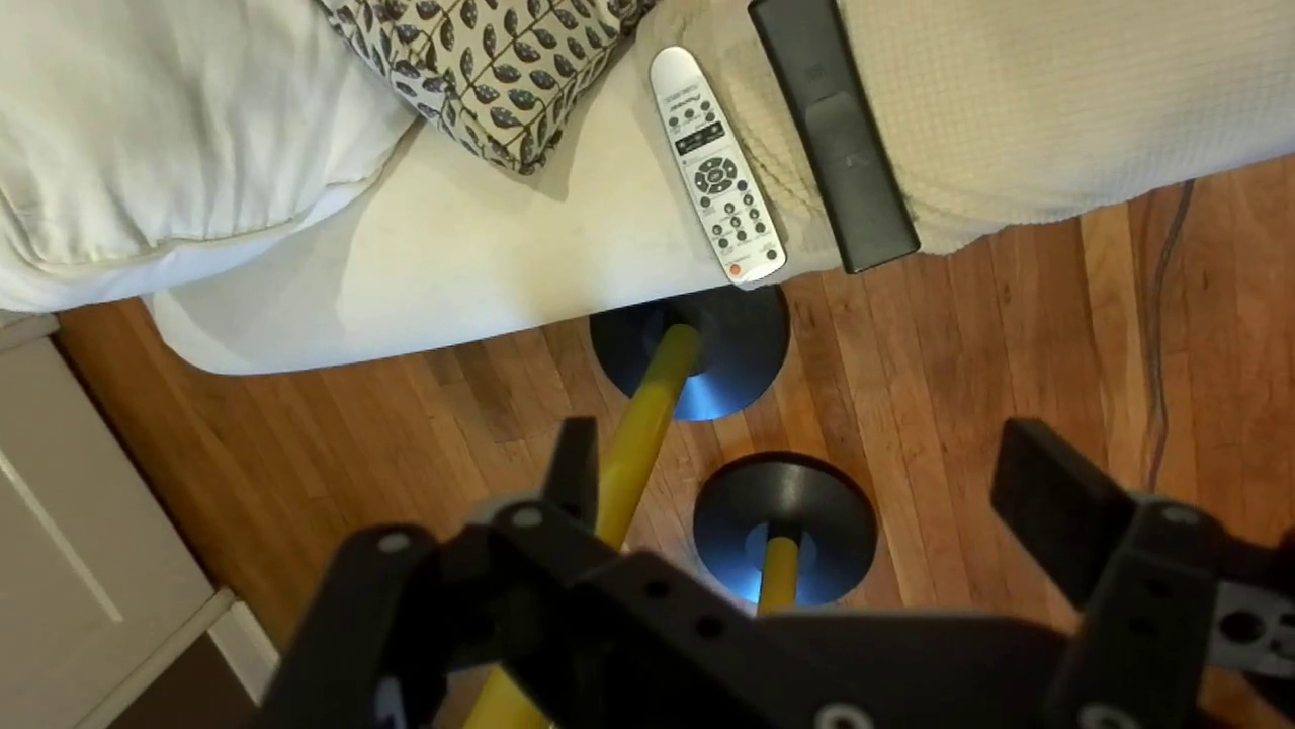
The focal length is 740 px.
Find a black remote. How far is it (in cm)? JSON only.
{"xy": [830, 112], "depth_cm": 48.1}
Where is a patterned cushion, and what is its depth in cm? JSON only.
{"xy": [492, 62], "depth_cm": 48.5}
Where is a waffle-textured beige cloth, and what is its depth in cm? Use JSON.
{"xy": [1058, 104], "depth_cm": 47.1}
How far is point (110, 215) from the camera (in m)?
0.44
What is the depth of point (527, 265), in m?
0.60
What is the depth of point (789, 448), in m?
1.36
